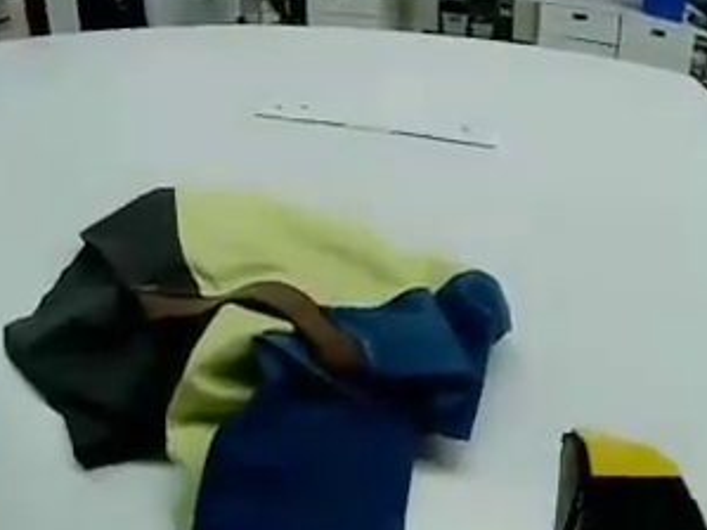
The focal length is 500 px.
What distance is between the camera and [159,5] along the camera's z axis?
248.0 cm

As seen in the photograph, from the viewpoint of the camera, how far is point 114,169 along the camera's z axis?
0.472m

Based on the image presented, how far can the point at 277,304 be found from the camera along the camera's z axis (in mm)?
237

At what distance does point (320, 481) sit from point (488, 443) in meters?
0.091

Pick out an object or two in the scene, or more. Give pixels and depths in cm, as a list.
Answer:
- strip (374,128): 55.4 cm
- garment (268,348): 20.4 cm

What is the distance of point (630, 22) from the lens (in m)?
1.863

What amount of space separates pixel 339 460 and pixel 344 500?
17 mm

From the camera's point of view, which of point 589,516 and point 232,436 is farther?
point 232,436

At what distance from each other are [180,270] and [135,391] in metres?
0.084

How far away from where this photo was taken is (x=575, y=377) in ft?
0.873

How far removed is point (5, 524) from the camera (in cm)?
16.9

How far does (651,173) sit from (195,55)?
82.7cm

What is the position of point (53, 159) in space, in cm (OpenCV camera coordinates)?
(-34.5, -11.6, 49.2)

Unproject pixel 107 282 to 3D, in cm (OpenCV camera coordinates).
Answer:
(-15.4, 1.4, 28.9)

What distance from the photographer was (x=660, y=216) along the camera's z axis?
0.408m

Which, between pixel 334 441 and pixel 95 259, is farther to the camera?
pixel 95 259

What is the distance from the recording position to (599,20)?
6.259 feet

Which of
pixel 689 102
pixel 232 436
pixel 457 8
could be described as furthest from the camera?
pixel 457 8
